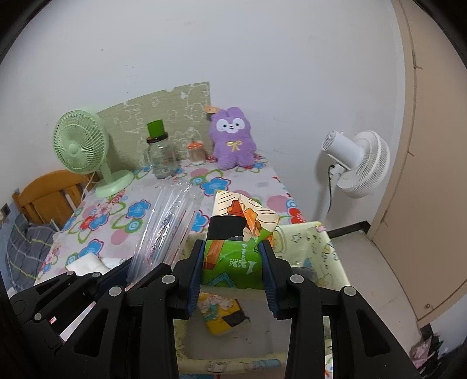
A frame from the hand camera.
The breadth of the purple plush rabbit is about 121 millimetres.
The z-distance from the camera to the purple plush rabbit is 532 millimetres.
Between the green lid and the small jar at (197, 153), the lens is nearest to the green lid.
